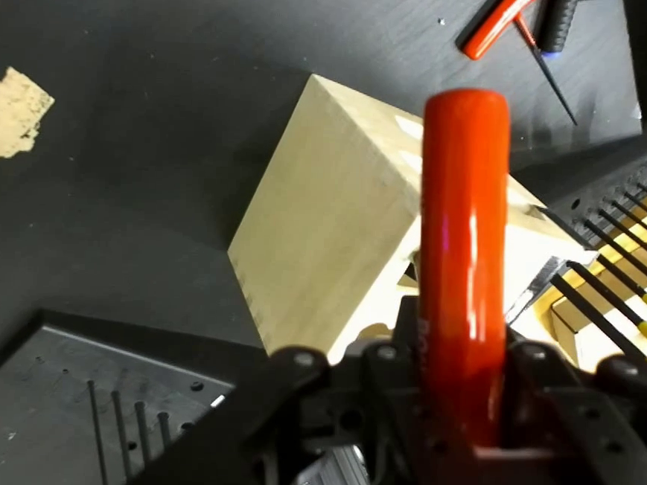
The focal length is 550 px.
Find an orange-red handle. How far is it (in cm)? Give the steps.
Location: (462, 324)
Opposite edges: (420, 266), (503, 267)
Span in the image = sqrt((503 - 420)^2 + (267 - 266)^2) = 83 px
Actual span: about 1.9 cm
Distance from the camera = focal length * actual span / span in the image = 550 * 1.9 / 83 = 12.6 cm
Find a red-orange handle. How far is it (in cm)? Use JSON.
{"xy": [472, 45], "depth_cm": 34.9}
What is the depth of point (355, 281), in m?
0.26
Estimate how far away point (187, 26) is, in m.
0.28
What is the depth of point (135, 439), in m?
0.44
